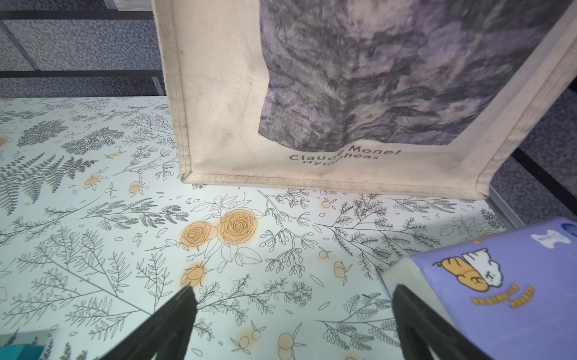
- Now find how far point (378, 12) is from point (144, 326). Give it in m.
- Roughly 0.164 m.
- how far away is point (221, 297) from the camera in this shot
Give it in m.
- 0.166 m.
- How far is point (144, 326) from where the picture was taken? Give it in m.
- Close to 0.068 m.
- How much more depth does point (294, 160) have than point (378, 12)? Give it in m.
- My estimate is 0.129 m.
- Farther one, point (474, 147) or point (207, 335)?
- Point (474, 147) is the more distant one.
